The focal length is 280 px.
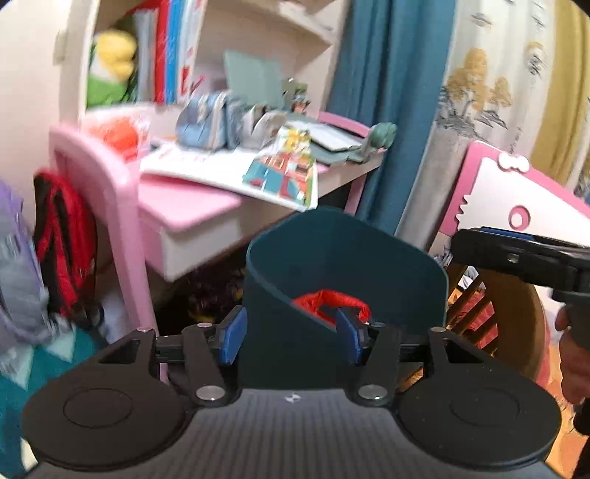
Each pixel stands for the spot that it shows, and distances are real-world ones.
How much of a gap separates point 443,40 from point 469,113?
34.6 cm

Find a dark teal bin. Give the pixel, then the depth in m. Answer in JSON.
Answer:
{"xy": [350, 265], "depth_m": 0.426}

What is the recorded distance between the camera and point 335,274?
44.4 centimetres

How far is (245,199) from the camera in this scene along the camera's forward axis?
1.288ft

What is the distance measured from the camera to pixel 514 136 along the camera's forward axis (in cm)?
83.1

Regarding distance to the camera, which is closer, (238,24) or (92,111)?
(92,111)

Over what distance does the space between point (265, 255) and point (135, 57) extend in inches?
21.61

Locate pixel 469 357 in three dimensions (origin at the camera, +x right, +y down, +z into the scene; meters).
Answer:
(0.058, 0.036, 0.070)

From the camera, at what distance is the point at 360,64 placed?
1026 millimetres

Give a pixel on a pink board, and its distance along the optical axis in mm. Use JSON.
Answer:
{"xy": [516, 192], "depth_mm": 856}

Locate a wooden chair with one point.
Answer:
[479,313]

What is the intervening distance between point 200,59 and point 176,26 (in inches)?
12.15

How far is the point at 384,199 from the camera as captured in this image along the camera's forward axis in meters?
1.25

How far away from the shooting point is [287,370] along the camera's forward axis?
274mm

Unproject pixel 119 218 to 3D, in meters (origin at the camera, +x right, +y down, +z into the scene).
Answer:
(-0.216, -0.034, 0.299)

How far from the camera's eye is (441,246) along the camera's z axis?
3.613 ft

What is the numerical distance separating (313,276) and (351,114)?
3.322 feet

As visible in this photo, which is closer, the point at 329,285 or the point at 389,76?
the point at 329,285

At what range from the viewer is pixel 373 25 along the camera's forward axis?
0.90 m

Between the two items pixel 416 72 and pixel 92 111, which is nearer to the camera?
pixel 92 111

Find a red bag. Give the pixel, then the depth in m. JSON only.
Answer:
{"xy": [66, 236], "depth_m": 0.420}
